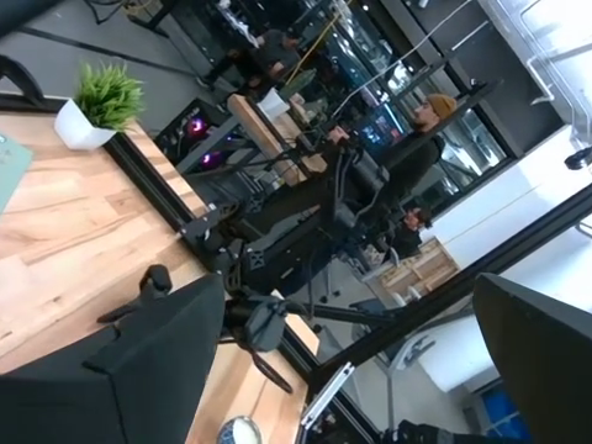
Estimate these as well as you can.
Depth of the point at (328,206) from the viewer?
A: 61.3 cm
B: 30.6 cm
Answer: A
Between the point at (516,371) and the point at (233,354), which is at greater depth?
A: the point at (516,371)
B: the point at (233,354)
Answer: B
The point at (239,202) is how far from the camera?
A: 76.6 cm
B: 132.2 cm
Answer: A
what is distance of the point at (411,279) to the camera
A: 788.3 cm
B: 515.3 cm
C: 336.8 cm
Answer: C
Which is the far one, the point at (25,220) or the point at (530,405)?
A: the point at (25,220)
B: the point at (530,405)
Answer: A
